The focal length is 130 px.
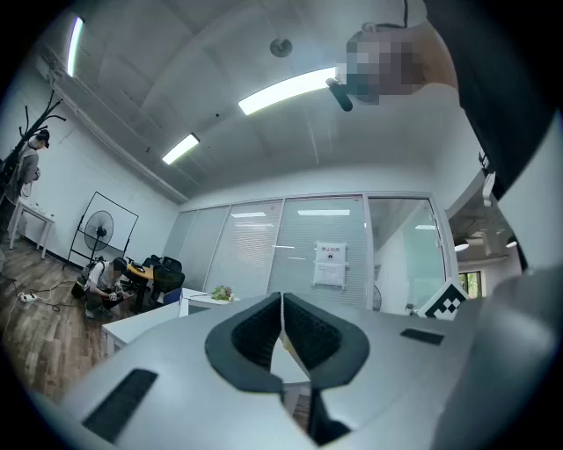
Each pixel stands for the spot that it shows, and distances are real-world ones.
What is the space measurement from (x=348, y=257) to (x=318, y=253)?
35.2 cm

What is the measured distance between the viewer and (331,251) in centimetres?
150.0

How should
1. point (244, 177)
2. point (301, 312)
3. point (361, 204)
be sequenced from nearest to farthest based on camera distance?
1. point (301, 312)
2. point (361, 204)
3. point (244, 177)

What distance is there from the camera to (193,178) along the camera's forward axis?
350.6 centimetres

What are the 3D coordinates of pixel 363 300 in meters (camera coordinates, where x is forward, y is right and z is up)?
(1.159, 0.861, -0.796)

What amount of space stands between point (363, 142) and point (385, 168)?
0.746 metres

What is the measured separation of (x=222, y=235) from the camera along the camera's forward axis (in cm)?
235.9

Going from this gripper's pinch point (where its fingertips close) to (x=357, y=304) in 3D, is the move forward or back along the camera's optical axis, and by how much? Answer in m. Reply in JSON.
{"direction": "forward", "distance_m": 1.054}

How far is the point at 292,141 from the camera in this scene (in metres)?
2.463

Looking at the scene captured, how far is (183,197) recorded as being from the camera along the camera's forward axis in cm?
348.2

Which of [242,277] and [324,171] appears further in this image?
[324,171]

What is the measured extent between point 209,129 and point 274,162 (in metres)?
1.711

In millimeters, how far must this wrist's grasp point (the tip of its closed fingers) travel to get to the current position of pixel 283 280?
1597

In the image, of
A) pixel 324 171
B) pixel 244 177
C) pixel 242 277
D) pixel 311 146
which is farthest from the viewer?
pixel 244 177

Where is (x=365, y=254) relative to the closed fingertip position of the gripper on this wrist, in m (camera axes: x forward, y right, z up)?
(1.236, 0.942, -0.284)

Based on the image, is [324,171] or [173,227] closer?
[324,171]

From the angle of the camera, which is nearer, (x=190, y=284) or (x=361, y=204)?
(x=361, y=204)

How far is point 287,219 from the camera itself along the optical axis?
1921 mm

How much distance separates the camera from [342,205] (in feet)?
5.537

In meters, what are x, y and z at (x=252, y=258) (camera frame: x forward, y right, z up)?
(1.888, -0.438, -0.501)

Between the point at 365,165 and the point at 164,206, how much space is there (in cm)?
514.8

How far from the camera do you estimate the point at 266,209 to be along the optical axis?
215.9cm

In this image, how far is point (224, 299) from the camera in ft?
2.733

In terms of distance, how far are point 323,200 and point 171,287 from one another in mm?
2665

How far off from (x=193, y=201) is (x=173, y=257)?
1.680 meters

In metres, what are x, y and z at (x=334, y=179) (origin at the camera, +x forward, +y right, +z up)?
(1.915, 0.816, 0.700)

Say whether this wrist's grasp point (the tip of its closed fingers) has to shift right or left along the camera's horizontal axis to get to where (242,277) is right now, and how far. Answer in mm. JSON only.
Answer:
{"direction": "left", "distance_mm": 587}
